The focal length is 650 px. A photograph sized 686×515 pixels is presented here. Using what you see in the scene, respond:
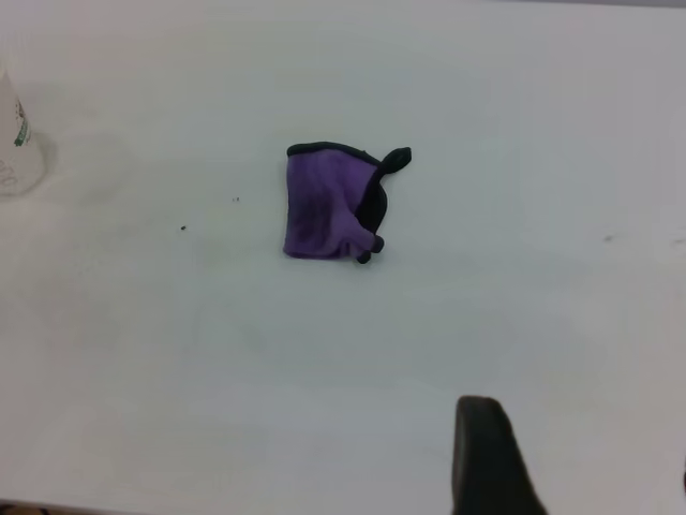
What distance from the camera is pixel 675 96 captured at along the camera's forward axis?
653 millimetres

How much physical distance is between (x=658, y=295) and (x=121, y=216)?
467 mm

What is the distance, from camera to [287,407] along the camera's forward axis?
496 mm

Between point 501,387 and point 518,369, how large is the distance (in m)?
0.021

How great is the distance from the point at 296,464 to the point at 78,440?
16.3cm

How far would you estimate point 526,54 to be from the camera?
0.692 metres

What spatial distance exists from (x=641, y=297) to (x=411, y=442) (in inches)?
8.93

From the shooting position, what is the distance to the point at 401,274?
0.555 m

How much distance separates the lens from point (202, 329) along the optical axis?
0.533 meters

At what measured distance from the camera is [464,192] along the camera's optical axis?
23.58 inches

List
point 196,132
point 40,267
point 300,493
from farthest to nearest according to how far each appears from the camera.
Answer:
point 196,132
point 40,267
point 300,493

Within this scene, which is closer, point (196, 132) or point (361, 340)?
point (361, 340)

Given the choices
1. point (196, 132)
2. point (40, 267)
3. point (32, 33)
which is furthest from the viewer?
point (32, 33)

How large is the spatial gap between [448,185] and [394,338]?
0.166 meters

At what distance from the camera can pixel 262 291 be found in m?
0.551

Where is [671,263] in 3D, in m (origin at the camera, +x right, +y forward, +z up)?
(0.280, 0.552, 0.000)

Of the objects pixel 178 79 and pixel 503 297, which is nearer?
pixel 503 297

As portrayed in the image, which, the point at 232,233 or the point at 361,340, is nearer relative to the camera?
the point at 361,340

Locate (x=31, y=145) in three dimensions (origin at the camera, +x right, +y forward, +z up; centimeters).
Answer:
(-28.1, 60.5, 10.8)

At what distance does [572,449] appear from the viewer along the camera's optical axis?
18.63 inches

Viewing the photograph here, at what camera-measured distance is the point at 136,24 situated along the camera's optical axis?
2.419 feet

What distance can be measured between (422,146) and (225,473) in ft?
1.142

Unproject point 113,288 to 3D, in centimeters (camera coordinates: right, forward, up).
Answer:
(-19.0, 55.7, -2.1)
